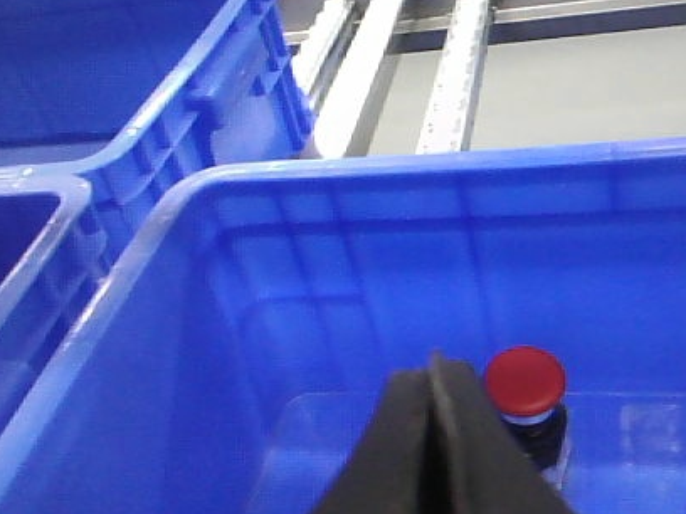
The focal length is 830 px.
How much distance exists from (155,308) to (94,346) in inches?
1.76

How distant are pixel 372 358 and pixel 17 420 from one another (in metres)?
0.21

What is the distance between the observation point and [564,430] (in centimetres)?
40.6

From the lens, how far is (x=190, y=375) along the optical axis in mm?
406

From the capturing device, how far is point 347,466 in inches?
3.51

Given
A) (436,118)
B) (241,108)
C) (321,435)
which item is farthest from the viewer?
(436,118)

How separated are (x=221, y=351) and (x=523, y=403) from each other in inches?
6.25

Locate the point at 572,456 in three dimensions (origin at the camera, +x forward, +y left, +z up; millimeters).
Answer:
(432, -120, -104)

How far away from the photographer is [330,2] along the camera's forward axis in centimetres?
101.6

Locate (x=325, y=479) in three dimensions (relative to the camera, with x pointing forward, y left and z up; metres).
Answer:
(0.459, 0.009, -0.119)

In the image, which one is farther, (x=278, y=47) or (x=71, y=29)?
(x=71, y=29)

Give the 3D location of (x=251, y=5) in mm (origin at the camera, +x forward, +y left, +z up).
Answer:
(627, 69, 191)

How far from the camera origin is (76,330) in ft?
1.14

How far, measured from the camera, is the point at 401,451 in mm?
90

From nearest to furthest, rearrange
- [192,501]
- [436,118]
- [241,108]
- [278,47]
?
[192,501] → [241,108] → [278,47] → [436,118]

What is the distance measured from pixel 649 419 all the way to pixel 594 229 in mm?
122

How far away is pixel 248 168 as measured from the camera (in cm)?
41.5

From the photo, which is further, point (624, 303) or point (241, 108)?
point (241, 108)

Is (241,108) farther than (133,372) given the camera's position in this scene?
Yes

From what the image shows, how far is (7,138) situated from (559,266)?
2.159ft

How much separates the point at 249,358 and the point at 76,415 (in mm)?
149

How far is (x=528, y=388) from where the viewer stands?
37.7 cm

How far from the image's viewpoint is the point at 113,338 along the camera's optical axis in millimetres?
348
